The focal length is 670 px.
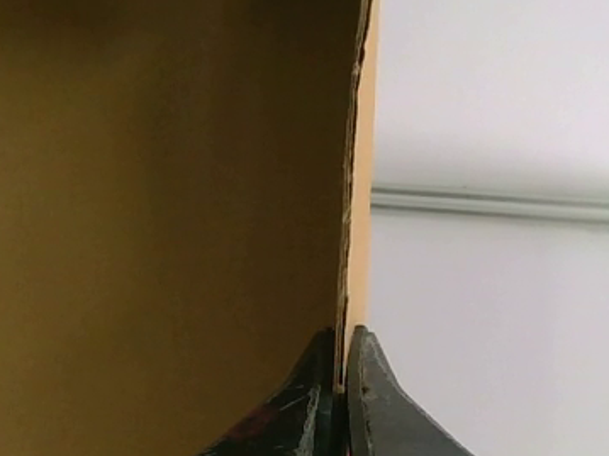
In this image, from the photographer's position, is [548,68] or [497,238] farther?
[497,238]

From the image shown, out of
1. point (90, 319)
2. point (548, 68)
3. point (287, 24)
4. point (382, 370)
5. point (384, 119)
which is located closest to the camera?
point (382, 370)

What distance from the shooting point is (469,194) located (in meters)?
0.832

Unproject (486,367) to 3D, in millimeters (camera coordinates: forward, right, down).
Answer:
(687, 192, 147)

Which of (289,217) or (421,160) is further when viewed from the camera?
(421,160)

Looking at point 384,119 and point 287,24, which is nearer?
point 287,24

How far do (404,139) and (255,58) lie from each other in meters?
0.649

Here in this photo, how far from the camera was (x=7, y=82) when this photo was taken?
0.581 feet

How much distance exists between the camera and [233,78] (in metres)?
0.168

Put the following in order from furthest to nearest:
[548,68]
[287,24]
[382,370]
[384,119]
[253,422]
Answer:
[384,119], [548,68], [287,24], [382,370], [253,422]

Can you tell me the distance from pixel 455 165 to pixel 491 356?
0.800 ft

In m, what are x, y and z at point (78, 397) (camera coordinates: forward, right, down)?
(0.182, -0.061, 0.046)

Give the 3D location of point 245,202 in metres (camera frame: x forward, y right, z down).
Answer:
(0.171, -0.015, -0.006)

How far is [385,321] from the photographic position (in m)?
0.746

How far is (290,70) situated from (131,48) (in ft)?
0.136

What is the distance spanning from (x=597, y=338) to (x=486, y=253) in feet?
0.543

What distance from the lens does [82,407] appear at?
18.2 cm

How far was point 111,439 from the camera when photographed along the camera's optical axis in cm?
18.1

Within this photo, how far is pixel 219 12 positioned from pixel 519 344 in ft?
2.020

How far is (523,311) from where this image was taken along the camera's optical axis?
72.5 cm

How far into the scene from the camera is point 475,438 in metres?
0.635

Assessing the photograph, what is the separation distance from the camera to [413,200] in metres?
0.846

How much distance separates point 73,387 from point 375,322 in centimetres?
58.6
